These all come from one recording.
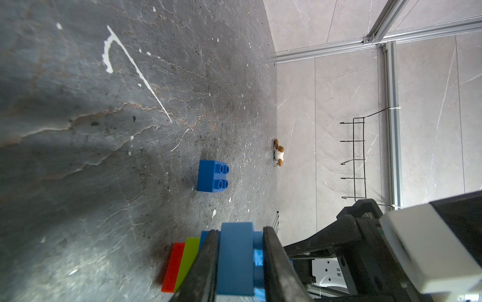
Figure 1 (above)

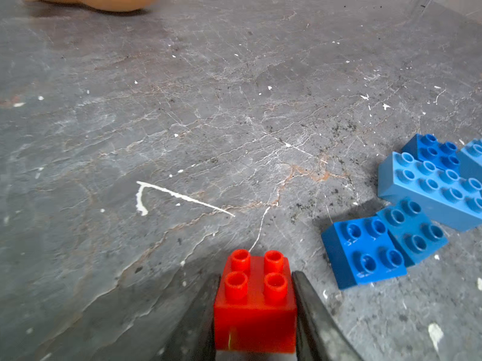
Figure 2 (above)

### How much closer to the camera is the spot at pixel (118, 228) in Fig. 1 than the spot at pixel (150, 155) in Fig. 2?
5.0 cm

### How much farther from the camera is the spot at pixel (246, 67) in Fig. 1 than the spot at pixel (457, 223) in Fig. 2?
21.8 cm

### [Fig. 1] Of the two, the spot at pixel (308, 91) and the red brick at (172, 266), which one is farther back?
The spot at pixel (308, 91)

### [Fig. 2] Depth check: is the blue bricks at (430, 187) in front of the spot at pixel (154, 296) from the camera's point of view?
No

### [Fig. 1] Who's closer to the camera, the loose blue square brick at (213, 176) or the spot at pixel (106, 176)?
The spot at pixel (106, 176)

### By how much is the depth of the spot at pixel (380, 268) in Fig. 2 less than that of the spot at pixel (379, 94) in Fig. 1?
60.8 cm

